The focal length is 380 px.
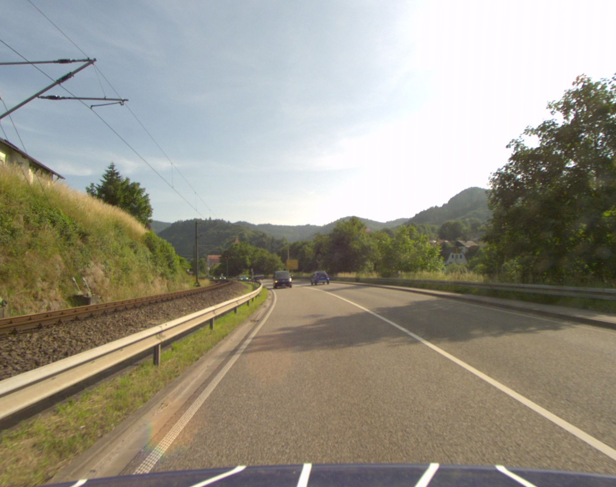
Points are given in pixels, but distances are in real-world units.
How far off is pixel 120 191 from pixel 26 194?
32324 mm

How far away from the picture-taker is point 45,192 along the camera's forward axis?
19.1 m

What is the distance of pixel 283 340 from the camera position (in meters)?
9.16

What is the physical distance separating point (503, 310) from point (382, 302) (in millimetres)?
6254

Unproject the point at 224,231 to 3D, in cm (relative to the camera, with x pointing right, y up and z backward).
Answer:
(-1006, 125, -4576)

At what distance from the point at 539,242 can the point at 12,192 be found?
21.2 m

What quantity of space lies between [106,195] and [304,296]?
34.2 meters

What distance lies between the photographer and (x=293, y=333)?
10.2m

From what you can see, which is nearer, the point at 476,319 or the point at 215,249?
the point at 476,319

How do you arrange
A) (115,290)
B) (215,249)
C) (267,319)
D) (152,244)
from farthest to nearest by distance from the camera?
(215,249) > (152,244) > (115,290) > (267,319)

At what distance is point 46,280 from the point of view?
46.2 feet

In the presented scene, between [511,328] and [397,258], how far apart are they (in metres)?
24.3

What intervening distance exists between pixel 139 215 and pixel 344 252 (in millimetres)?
29238

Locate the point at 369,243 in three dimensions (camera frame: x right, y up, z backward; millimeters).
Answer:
(9503, -217, -57637)

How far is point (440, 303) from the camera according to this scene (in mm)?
15329

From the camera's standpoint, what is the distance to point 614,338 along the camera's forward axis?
24.2 ft

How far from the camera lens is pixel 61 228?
673 inches

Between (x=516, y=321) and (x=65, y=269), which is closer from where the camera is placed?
(x=516, y=321)

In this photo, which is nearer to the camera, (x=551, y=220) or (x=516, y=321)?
(x=516, y=321)

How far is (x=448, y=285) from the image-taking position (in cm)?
2073

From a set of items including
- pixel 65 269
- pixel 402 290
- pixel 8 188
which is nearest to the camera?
pixel 8 188

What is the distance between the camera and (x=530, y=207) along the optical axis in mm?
17534

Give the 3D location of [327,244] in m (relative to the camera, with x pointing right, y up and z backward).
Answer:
(3.61, -0.36, -67.28)
